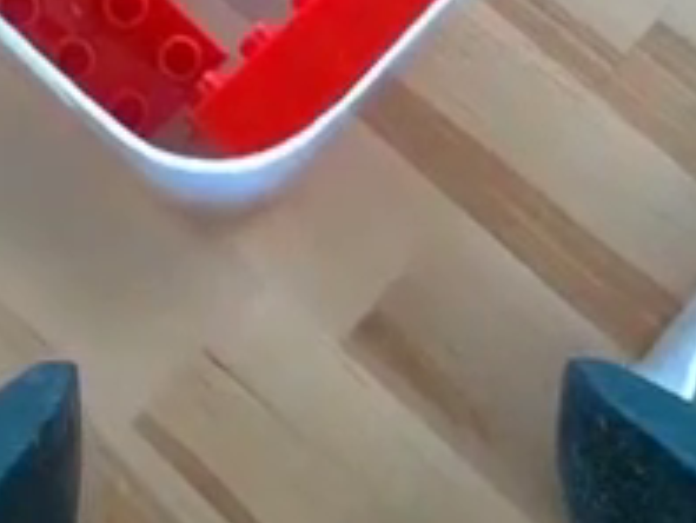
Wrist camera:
depth to the surface at <408, 171>: 28 centimeters.
depth to the surface at <337, 341>: 27 centimeters.
depth to the surface at <464, 86>: 29 centimeters.
depth to the surface at <54, 111>: 27 centimeters.
depth to the surface at <439, 447>: 27 centimeters.
